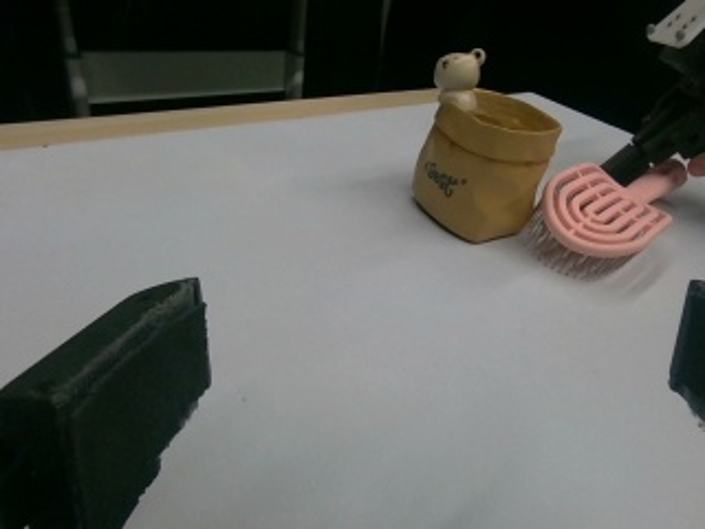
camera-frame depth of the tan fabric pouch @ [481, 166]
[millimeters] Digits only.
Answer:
275
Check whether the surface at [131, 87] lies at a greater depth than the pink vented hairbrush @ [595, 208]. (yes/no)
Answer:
yes
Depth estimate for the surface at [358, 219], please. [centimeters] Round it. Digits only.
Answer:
31
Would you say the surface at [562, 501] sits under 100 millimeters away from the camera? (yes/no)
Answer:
no
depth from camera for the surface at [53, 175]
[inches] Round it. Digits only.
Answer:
12
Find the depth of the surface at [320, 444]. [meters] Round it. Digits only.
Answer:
0.18
